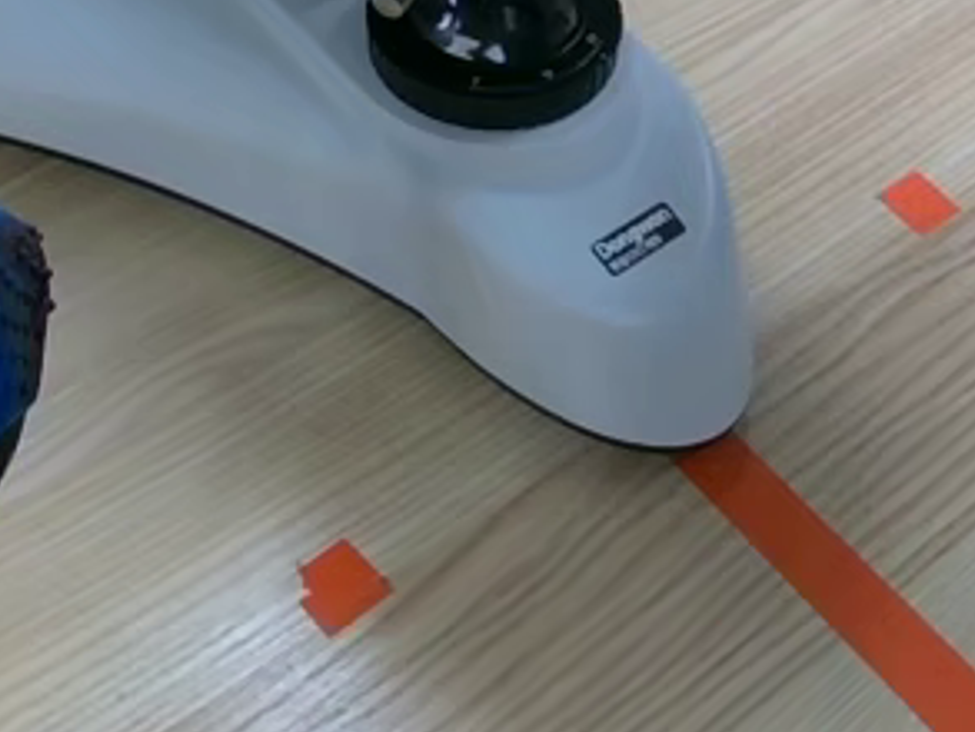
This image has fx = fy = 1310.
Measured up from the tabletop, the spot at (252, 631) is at 0 millimeters.
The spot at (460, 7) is 90 millimeters above the tabletop.
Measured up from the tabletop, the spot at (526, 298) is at 51 millimeters.
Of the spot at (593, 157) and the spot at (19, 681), the spot at (593, 157) is higher.
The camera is 301 millimeters above the tabletop.
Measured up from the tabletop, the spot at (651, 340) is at 44 millimeters.
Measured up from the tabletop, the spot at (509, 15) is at 89 millimeters.
